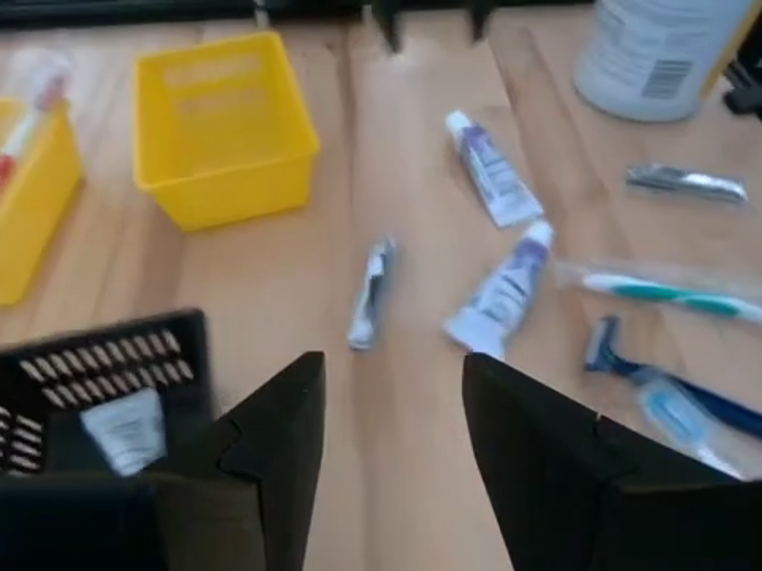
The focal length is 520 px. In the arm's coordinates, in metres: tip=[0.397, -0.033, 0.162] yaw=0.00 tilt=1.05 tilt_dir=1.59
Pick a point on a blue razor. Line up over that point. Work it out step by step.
Blue razor: at (605, 362)
Where the gripper would land: (384, 561)
Error right in the image: about 0.123 m
Error up in the image: about 0.094 m
Image right, in the arm's axes = (cos(yaw), sin(yaw)) = (cos(0.00), sin(0.00)) = (1.000, 0.000)
Image up, in the arm's axes = (-sin(yaw), cos(yaw)) = (0.000, 1.000)
Move = error right * image right + error up * image up = 0.123 * (1.000, 0.000) + 0.094 * (0.000, 1.000) = (0.123, 0.094) m
Goal = tip + move = (0.397, -0.033) + (0.123, 0.094) = (0.520, 0.061) m
Length of the move = sqrt(0.123^2 + 0.094^2) = 0.155 m
Lined up already (within 0.02 m)? 0.155 >= 0.02, so no
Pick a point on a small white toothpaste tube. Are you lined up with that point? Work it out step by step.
Small white toothpaste tube: at (484, 322)
Where the gripper would land: (384, 561)
Error right in the image: about 0.062 m
Error up in the image: about 0.119 m
Image right, in the arm's axes = (cos(yaw), sin(yaw)) = (cos(0.00), sin(0.00)) = (1.000, 0.000)
Image up, in the arm's axes = (-sin(yaw), cos(yaw)) = (0.000, 1.000)
Move = error right * image right + error up * image up = 0.062 * (1.000, 0.000) + 0.119 * (0.000, 1.000) = (0.062, 0.119) m
Goal = tip + move = (0.397, -0.033) + (0.062, 0.119) = (0.459, 0.086) m
Length of the move = sqrt(0.062^2 + 0.119^2) = 0.134 m
Lined up (within 0.02 m)? 0.134 >= 0.02, so no
